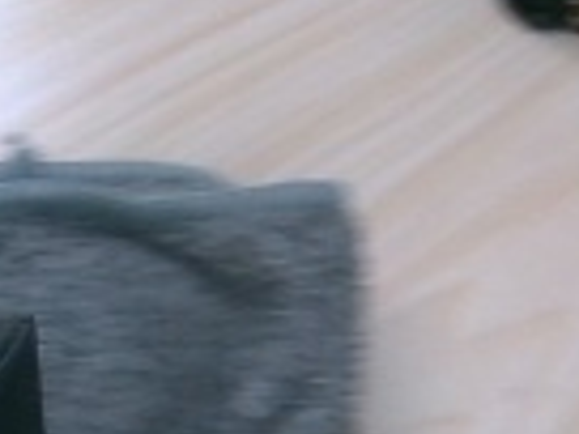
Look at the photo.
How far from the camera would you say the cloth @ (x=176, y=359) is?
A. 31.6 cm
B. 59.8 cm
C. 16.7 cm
C
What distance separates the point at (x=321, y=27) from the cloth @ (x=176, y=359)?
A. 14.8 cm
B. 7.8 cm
A
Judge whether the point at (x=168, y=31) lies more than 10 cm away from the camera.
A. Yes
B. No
A
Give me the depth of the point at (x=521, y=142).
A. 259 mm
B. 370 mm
A
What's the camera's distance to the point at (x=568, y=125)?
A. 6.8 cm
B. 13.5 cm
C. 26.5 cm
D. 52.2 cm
C
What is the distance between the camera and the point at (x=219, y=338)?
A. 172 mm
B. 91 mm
A
